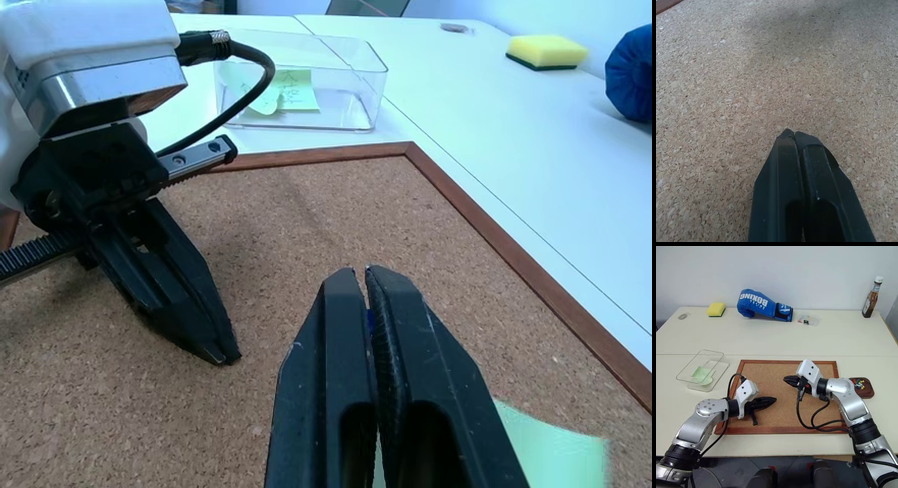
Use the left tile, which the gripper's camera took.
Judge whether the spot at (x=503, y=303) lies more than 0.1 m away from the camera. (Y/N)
Y.
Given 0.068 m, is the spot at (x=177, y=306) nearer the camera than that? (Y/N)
N.
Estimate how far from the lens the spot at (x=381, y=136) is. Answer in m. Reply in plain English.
0.376 m or so.
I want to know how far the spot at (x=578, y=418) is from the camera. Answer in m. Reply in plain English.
Maybe 0.166 m.
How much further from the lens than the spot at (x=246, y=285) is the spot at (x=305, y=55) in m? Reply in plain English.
Roughly 0.256 m.
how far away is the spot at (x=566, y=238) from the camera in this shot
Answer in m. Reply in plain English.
0.286 m.
